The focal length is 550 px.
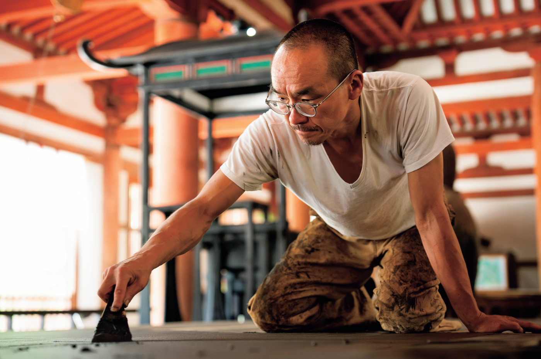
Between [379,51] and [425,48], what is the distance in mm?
685

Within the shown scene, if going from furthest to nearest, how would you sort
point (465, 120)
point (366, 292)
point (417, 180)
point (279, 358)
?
point (465, 120) > point (366, 292) > point (417, 180) > point (279, 358)

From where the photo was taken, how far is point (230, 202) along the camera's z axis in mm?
1619

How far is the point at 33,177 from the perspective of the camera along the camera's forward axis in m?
7.74

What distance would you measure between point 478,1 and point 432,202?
6140mm

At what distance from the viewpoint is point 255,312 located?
6.07ft

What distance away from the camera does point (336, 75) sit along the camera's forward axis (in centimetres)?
144

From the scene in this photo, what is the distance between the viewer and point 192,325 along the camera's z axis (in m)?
2.82

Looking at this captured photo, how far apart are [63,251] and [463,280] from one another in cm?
794

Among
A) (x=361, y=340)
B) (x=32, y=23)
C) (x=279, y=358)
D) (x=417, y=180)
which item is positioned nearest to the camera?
(x=279, y=358)

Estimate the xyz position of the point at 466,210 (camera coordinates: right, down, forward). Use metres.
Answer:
(0.98, 0.15, 2.76)

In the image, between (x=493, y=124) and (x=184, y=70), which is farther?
(x=493, y=124)

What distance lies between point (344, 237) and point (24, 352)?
3.78ft

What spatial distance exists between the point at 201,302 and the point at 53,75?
3.84 meters

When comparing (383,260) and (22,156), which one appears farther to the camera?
(22,156)

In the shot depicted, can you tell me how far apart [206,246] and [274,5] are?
301cm

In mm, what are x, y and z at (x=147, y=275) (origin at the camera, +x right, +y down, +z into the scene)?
(-283, 220, 1274)

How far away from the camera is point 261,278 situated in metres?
3.60

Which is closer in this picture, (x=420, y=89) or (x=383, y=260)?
(x=420, y=89)

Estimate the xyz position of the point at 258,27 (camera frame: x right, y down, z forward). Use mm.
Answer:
(-125, -1617, 5883)

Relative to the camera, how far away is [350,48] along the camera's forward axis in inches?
59.1

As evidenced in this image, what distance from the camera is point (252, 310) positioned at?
1.87 meters

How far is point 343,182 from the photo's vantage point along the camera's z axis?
5.26ft
